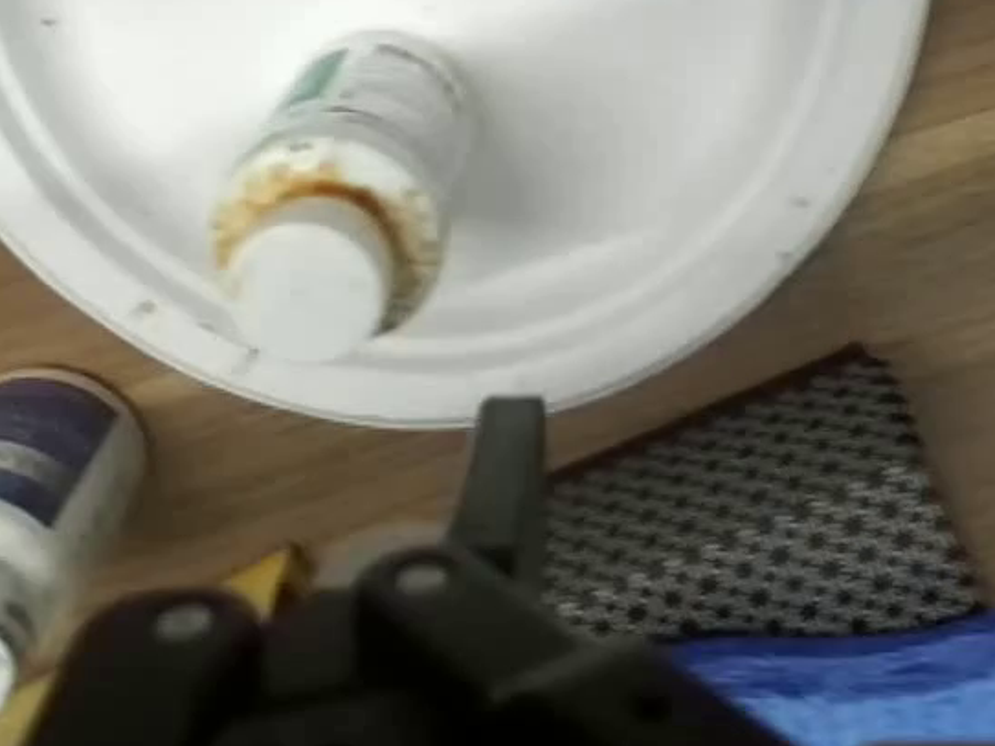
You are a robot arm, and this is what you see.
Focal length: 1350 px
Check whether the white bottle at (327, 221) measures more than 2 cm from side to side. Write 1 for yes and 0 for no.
1
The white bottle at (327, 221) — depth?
~22.0 cm.
